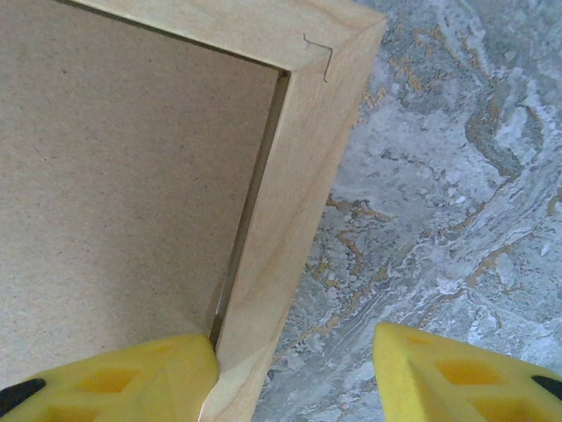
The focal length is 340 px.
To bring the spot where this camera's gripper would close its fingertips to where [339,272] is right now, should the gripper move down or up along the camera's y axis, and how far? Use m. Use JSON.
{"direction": "up", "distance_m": 0.017}

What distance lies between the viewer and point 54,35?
0.209ft

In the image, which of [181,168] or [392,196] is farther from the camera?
[392,196]

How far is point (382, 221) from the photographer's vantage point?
0.325 feet

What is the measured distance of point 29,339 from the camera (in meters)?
0.089

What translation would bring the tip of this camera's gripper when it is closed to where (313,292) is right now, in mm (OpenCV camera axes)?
(8, -11, 11)

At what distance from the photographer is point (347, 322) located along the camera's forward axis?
0.110 metres

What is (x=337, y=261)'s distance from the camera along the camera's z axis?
4.00 inches

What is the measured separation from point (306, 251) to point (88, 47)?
0.062 metres

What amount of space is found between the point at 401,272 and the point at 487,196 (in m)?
0.034

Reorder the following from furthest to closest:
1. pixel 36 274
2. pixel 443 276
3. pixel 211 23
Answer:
1. pixel 443 276
2. pixel 36 274
3. pixel 211 23

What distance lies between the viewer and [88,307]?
0.087m

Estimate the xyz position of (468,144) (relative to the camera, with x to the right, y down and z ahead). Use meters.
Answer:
(0.051, -0.018, 0.094)

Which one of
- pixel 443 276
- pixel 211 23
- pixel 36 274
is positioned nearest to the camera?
pixel 211 23

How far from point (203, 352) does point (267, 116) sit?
0.199 ft

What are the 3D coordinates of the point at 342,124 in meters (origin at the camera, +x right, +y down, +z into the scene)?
(0.013, -0.018, 0.072)

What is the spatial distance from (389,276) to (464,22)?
71 mm

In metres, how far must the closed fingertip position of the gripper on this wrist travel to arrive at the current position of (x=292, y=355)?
0.022

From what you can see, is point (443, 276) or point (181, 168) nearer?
point (181, 168)

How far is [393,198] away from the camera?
9.7 centimetres

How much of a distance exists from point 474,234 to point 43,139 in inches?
4.57

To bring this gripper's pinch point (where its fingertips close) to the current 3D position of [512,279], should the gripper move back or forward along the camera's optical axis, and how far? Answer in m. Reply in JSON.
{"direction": "forward", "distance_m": 0.020}

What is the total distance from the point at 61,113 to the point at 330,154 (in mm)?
56

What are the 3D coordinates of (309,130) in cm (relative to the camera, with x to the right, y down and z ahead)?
(0.6, -1.7, 7.2)

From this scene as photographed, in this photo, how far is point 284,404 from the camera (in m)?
0.119

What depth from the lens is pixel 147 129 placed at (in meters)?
0.072

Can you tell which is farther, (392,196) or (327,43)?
(392,196)
